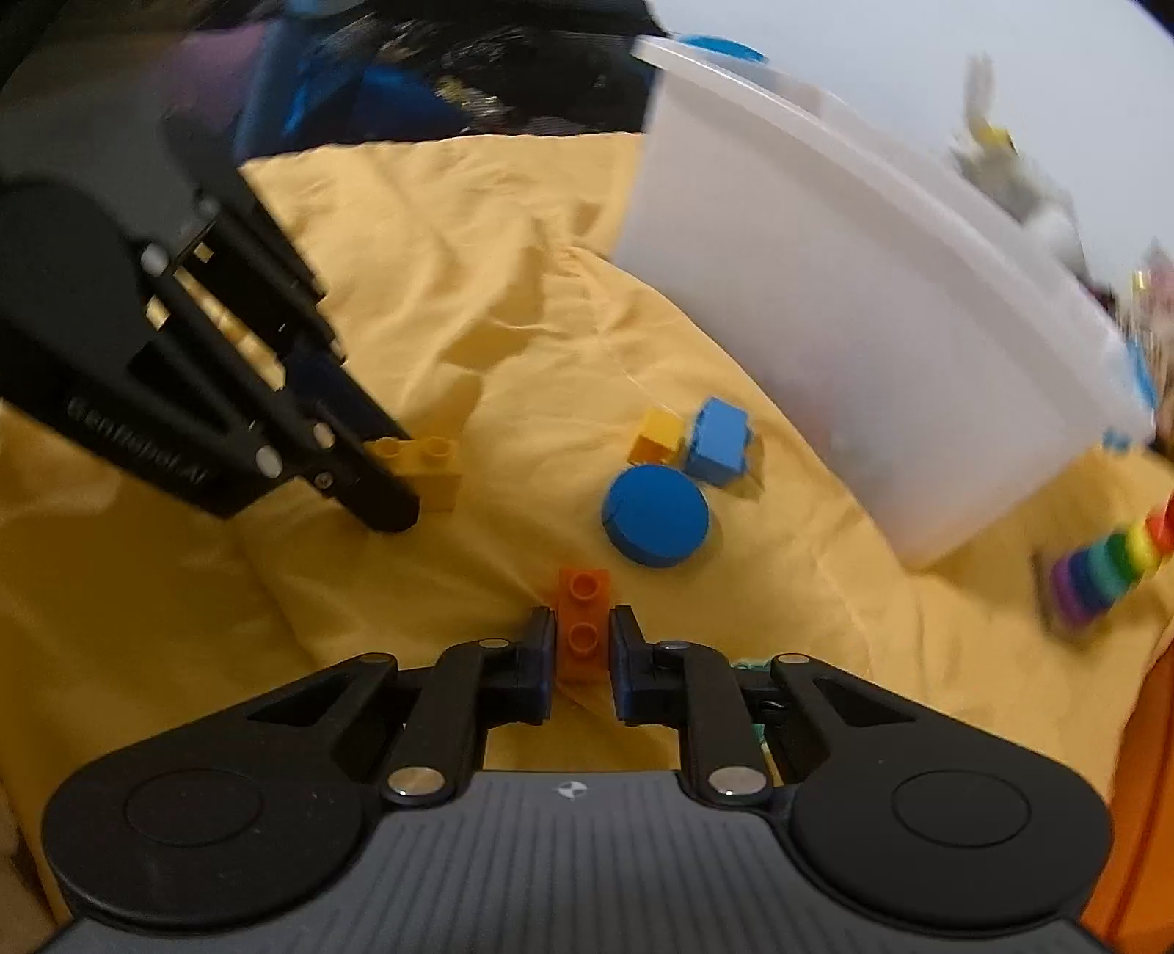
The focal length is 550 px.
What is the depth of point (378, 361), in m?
0.184
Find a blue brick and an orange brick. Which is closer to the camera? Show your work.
Blue brick: pixel (719, 439), depth ≈ 18.9 cm
Orange brick: pixel (585, 591), depth ≈ 12.8 cm
Compare the depths: 12.8 < 18.9
Closer to the camera: orange brick
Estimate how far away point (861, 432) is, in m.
0.194
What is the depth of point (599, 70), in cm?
75.1
